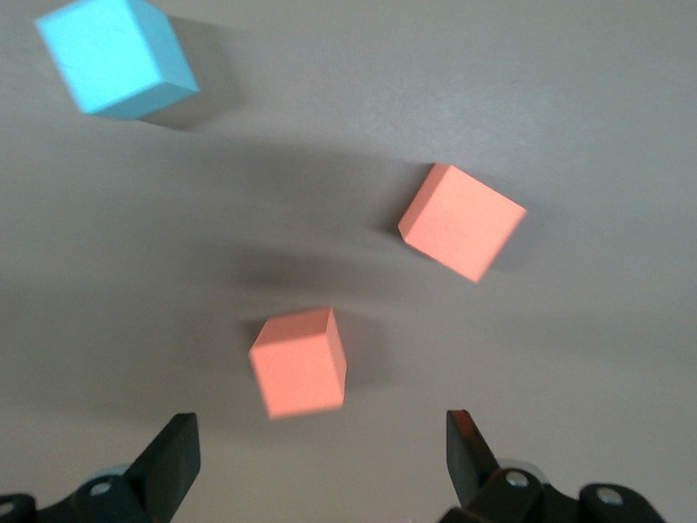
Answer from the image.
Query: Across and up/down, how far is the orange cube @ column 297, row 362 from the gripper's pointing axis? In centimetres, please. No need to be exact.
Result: left by 3 centimetres; down by 3 centimetres
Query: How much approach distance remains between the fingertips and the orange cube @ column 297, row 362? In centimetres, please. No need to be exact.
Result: 15 centimetres
